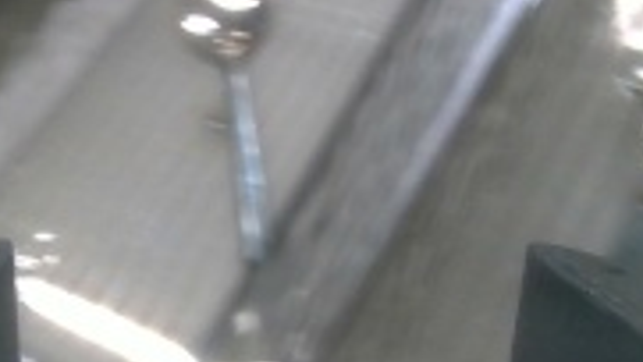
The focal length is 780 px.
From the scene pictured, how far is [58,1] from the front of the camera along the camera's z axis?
1.107 ft

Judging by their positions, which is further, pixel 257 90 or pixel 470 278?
pixel 257 90

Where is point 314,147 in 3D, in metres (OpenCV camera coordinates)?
(-0.004, -0.012, 0.291)

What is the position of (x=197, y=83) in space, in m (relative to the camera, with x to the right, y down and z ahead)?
(-0.052, -0.040, 0.317)

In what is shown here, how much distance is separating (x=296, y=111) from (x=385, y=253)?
141 millimetres

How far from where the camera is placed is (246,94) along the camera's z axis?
31.1cm

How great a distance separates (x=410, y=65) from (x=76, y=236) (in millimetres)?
134

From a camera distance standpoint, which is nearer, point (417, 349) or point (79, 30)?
point (417, 349)

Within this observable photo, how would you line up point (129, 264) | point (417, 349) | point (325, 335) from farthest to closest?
point (129, 264) → point (417, 349) → point (325, 335)

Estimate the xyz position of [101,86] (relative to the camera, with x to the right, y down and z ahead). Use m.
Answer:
(-0.093, -0.040, 0.320)

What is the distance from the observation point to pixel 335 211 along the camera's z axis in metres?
0.214

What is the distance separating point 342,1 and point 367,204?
12.6cm

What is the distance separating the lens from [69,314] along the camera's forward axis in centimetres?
25.6

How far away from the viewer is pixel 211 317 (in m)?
0.251

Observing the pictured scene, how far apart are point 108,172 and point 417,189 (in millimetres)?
155

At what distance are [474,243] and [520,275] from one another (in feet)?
0.057

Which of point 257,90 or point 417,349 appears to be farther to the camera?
point 257,90

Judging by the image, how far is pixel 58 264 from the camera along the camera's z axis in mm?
269

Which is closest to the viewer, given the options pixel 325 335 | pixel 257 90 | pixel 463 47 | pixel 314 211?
pixel 325 335

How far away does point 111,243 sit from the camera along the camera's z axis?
10.71 inches

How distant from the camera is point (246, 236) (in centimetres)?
27.0

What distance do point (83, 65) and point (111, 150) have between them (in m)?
0.052

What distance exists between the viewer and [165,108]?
30.9cm
